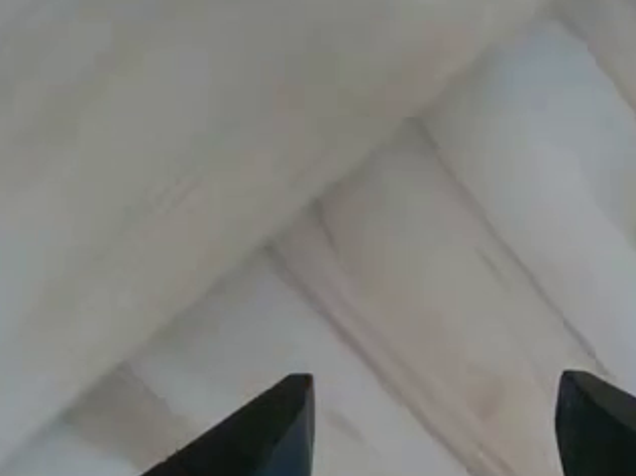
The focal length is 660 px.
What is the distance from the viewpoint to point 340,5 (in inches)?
6.73

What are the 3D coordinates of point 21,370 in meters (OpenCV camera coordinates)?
(-0.094, 0.043, 0.214)

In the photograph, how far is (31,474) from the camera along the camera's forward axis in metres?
0.286

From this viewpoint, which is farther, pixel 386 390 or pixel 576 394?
pixel 386 390

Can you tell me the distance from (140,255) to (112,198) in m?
0.018

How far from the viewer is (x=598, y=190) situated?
0.225m

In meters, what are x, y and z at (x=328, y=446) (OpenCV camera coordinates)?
(0.005, 0.088, 0.270)

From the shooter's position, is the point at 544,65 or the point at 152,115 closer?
the point at 152,115

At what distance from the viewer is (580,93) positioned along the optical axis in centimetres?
21.5

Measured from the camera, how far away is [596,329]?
9.57 inches

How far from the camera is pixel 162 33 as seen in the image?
0.176 meters

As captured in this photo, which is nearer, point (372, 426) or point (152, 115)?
point (152, 115)

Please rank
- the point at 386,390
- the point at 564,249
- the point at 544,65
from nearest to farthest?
1. the point at 544,65
2. the point at 564,249
3. the point at 386,390

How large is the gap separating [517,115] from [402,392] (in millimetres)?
116

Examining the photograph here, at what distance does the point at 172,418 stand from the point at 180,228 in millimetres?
111

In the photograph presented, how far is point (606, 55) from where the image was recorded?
210 millimetres

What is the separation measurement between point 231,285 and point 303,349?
38 mm

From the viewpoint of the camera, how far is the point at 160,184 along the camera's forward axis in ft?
0.622

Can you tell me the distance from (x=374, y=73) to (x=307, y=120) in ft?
0.071

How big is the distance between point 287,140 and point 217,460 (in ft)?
0.400

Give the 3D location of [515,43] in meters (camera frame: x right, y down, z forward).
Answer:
(0.064, -0.063, 0.211)

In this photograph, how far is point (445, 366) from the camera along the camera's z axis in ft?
0.830

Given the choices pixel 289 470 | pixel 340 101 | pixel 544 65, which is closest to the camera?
pixel 289 470
